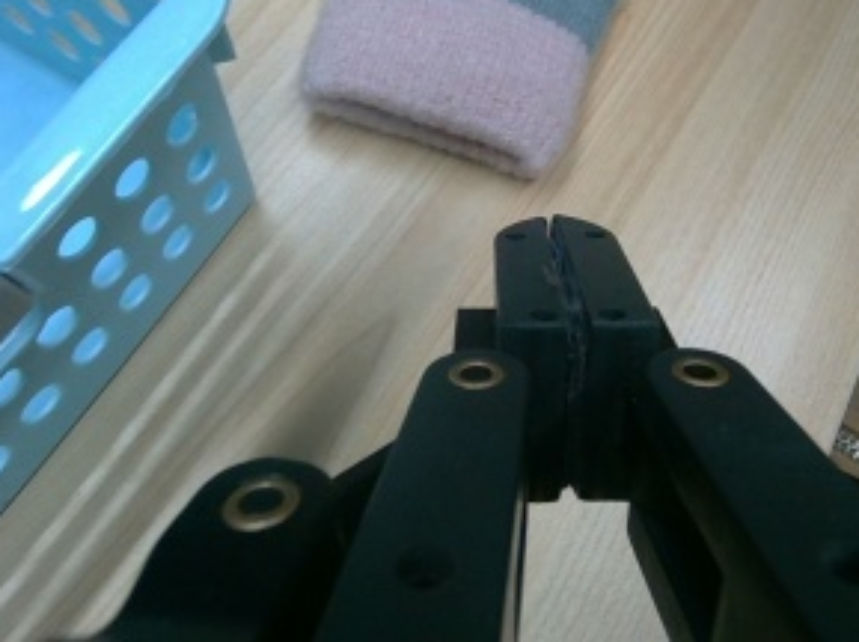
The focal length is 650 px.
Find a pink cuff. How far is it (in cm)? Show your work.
Pixel: (441, 66)
Edges: (320, 24), (578, 107)
Apparent size = sqrt((578 - 320)^2 + (107 - 24)^2) = 271 px
Actual size: about 8.1 cm
Distance = focal length * actual size / apparent size = 650 * 8.1 / 271 = 19.4 cm
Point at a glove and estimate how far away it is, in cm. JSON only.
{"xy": [468, 10], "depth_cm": 19.8}
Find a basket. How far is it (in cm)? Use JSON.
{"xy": [60, 170], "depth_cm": 9.5}
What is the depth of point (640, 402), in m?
0.079
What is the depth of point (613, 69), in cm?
22.0
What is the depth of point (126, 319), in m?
0.153
